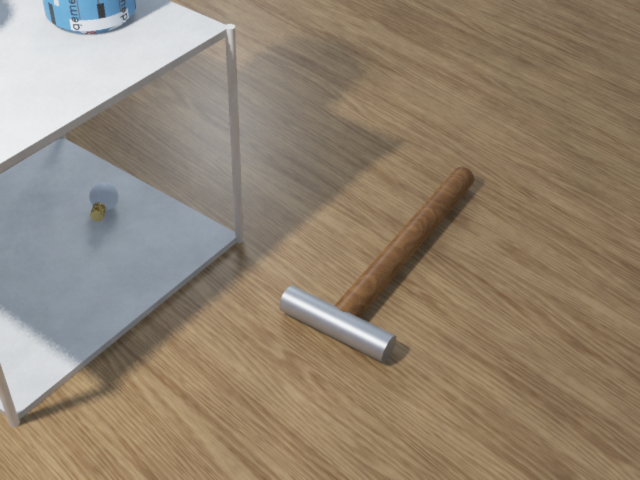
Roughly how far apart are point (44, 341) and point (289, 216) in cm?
28.3

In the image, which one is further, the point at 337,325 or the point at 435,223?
the point at 435,223

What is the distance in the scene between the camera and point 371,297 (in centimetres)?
85.4

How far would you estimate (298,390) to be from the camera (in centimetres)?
79.4

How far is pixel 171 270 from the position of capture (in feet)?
2.911

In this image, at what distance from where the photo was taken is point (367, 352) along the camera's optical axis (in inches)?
31.97

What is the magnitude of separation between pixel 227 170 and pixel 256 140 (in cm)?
6.4

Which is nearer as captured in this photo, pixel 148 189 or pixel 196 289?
pixel 196 289

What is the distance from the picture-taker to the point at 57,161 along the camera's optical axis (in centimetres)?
100.7

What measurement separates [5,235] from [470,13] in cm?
71.9

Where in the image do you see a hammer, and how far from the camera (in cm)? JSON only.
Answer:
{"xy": [376, 278], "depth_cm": 86.3}

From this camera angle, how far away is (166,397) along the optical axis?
0.784m

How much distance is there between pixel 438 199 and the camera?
0.948 m

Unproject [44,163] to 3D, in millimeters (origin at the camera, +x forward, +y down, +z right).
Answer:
(1004, -84, -303)

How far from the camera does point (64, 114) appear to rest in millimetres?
668

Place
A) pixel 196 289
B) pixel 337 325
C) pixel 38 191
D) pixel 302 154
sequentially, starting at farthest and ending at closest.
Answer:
pixel 302 154
pixel 38 191
pixel 196 289
pixel 337 325

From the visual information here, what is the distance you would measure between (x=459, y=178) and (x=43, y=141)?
47.5 cm

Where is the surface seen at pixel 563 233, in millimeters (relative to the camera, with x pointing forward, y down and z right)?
(953, -7, 254)
